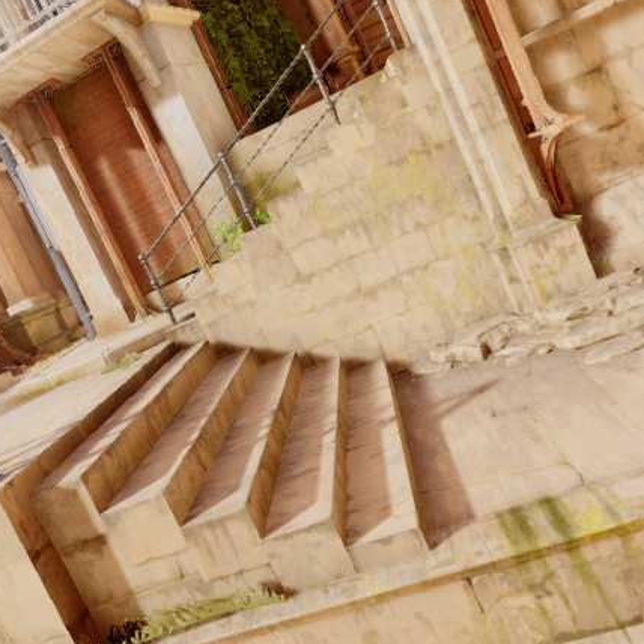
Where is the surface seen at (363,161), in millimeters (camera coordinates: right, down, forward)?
(453, -1816, 5259)

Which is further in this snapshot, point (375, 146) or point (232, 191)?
point (232, 191)

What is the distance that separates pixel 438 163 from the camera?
523cm

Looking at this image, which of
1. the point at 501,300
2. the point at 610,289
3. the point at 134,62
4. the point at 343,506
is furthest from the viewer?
the point at 134,62

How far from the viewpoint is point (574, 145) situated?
5.22 meters

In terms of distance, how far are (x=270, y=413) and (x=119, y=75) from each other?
614cm

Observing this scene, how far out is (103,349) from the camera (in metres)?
6.71

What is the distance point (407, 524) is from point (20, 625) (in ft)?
8.44

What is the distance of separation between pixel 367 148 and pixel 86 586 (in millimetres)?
4644

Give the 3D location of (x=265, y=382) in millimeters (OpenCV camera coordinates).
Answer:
(-623, 616, 5239)

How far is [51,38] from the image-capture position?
6.12 meters

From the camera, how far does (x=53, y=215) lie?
26.5 ft

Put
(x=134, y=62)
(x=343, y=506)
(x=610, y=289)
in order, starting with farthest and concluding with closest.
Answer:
(x=134, y=62) → (x=610, y=289) → (x=343, y=506)

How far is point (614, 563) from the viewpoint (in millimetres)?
2974

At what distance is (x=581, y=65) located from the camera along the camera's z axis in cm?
499

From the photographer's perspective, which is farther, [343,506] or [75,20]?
[75,20]

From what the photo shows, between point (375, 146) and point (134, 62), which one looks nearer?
point (375, 146)

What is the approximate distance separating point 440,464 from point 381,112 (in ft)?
11.7

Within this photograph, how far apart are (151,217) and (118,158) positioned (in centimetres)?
119

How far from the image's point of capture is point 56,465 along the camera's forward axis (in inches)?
139

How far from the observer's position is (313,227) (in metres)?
5.49

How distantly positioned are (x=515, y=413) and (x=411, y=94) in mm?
3351

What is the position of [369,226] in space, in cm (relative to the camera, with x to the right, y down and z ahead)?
(52, -112, 545)
